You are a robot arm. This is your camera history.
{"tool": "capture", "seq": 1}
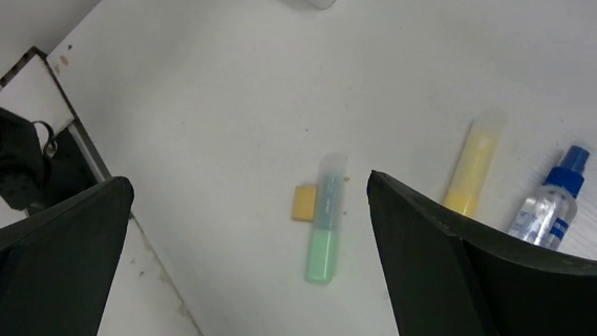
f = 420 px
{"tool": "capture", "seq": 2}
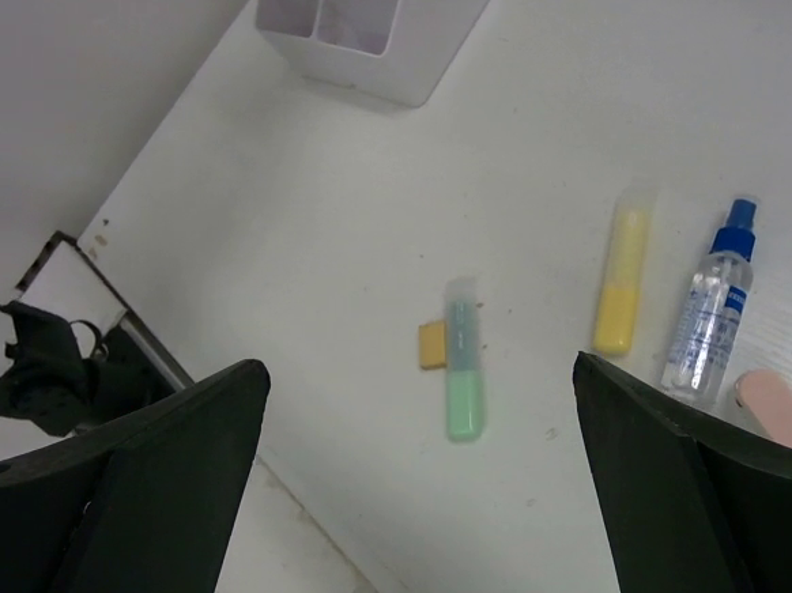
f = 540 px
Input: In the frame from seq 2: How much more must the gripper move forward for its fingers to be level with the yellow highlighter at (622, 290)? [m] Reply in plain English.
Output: Measured along the approach axis, the fingertips are short of the yellow highlighter at (622, 290) by 0.148 meters.
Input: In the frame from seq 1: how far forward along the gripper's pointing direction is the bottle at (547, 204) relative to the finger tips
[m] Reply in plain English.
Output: The approach depth from the fingertips to the bottle at (547, 204) is about 0.071 meters.
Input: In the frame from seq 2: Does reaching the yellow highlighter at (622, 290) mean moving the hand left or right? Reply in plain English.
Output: Compared with the jaws, the yellow highlighter at (622, 290) is off to the right.
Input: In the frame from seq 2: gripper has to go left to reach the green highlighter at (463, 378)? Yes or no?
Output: No.
